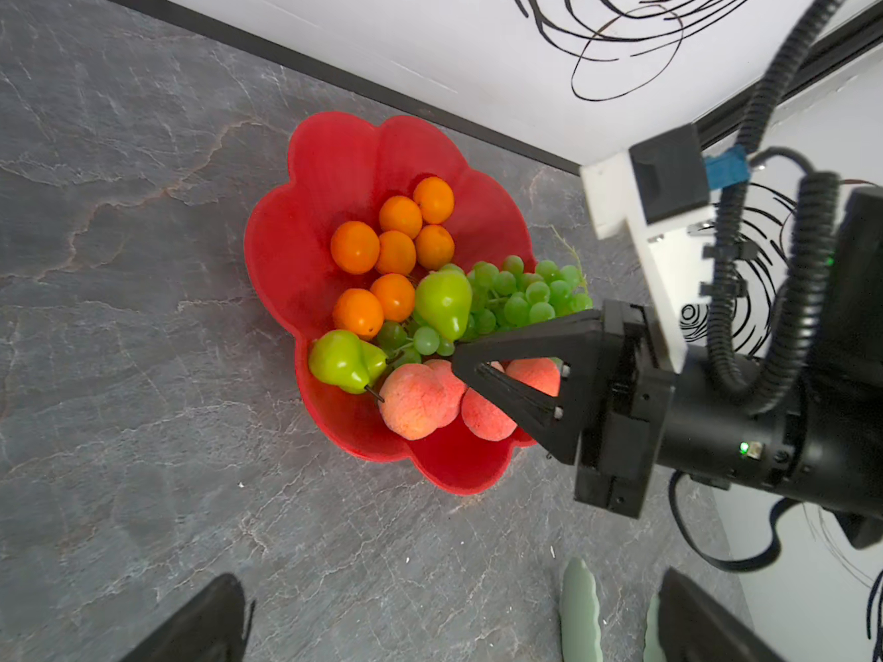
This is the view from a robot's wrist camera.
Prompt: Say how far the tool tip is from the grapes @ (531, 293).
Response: The distance from the fingertips to the grapes @ (531, 293) is 0.255 meters.

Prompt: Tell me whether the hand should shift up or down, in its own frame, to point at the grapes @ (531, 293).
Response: To aim directly at the grapes @ (531, 293), the end effector must shift, in its own frame, down.

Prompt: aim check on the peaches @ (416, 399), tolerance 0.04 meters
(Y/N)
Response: N.

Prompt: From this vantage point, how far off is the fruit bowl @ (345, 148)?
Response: From the viewpoint of this photo, the fruit bowl @ (345, 148) is 0.299 meters away.

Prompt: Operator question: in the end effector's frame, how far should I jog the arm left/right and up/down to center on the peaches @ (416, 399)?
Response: The in-plane displacement from the gripper axis to the peaches @ (416, 399) amounts to 0.019 meters left and 0.056 meters down.

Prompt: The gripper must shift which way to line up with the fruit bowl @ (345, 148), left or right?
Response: Relative to my fingers, the fruit bowl @ (345, 148) is on my left.

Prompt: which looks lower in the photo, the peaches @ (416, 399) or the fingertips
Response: The fingertips are lower in the photo.

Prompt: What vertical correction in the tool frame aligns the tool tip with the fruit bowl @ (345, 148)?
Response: Viewed through the wrist-mounted camera, the fruit bowl @ (345, 148) is displaced vertically from the gripper's boresight by 0.060 meters up.

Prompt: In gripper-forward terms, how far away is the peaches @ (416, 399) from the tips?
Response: Along where the gripper points, the separation between its tips and the peaches @ (416, 399) is 0.152 meters.

